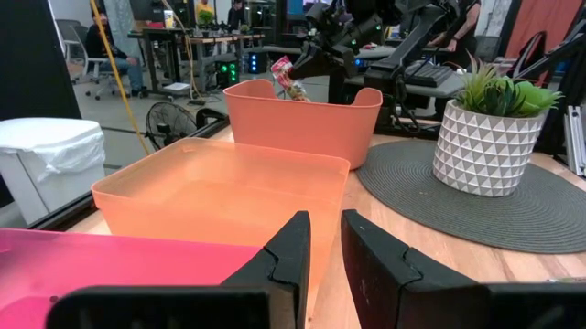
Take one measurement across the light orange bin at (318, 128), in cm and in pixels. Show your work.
Actual span ≈ 24.9 cm
Edge pixels: (226, 97), (373, 131)
Span in pixels = sqrt((373 - 226)^2 + (131 - 97)^2) = 151 px
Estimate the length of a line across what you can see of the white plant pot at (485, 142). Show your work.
Actual span ≈ 12.2 cm
Edge pixels: (476, 194), (494, 116)
Span in pixels = sqrt((494 - 476)^2 + (194 - 116)^2) = 80 px
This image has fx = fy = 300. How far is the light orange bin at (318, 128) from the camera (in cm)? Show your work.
Distance = focal length * actual span / span in pixels = 300 * 24.9 / 151 = 49.5 cm
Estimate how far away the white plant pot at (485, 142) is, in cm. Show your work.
Distance = focal length * actual span / span in pixels = 300 * 12.2 / 80 = 45.8 cm
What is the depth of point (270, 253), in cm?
7.1
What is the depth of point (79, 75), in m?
4.334
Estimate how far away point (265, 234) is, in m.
0.254
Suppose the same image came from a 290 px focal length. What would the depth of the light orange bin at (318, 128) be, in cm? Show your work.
Distance = focal length * actual span / span in pixels = 290 * 24.9 / 151 = 47.8 cm
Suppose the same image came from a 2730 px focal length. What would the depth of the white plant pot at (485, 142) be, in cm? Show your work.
Distance = focal length * actual span / span in pixels = 2730 * 12.2 / 80 = 416.3 cm
